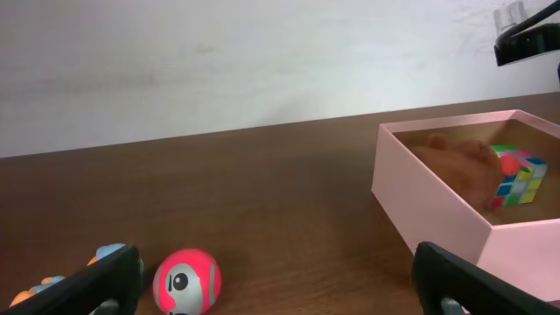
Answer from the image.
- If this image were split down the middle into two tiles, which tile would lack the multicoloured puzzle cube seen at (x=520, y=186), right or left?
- left
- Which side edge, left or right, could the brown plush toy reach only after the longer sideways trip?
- left
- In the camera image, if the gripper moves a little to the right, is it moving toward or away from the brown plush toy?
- toward
